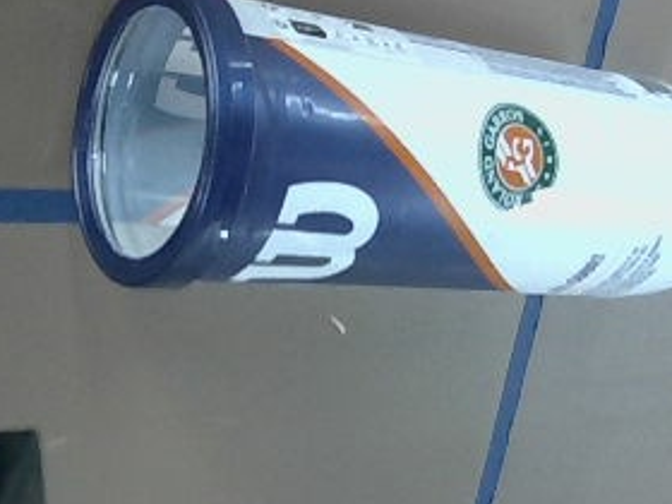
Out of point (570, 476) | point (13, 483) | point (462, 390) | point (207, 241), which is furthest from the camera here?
point (570, 476)

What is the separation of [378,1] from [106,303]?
125 mm

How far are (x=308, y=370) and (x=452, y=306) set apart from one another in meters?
0.06

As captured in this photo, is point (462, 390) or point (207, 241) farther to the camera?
point (462, 390)

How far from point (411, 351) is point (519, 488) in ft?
0.33

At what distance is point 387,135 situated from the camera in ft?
0.90

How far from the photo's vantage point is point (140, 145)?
0.30 m

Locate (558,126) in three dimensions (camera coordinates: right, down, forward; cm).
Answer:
(6.2, -3.6, 31.6)

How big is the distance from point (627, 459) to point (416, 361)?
148 millimetres

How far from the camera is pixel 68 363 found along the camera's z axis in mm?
331

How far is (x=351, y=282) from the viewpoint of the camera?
0.994ft

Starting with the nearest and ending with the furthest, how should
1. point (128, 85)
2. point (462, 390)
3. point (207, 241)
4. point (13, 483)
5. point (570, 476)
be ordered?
1. point (13, 483)
2. point (207, 241)
3. point (128, 85)
4. point (462, 390)
5. point (570, 476)

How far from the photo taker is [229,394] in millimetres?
369

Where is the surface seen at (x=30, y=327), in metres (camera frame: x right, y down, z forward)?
(-0.088, 0.022, 0.320)

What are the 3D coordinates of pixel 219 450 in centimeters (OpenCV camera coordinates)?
(-3.9, 6.5, 37.5)

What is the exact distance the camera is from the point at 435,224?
11.46 inches

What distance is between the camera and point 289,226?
26.6cm

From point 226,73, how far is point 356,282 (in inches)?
3.06

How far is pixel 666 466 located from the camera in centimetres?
52.9

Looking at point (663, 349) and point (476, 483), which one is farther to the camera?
point (663, 349)

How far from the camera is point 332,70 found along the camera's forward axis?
10.63 inches

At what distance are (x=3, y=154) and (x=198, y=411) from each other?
0.11 m

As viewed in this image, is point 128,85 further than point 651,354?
No
